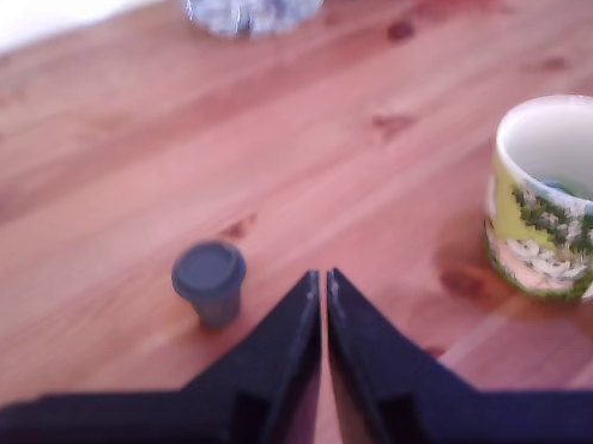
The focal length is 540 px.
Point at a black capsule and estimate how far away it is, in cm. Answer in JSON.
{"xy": [209, 281], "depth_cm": 25.7}
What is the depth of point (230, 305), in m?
0.270
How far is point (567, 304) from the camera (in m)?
0.284
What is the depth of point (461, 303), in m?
0.288
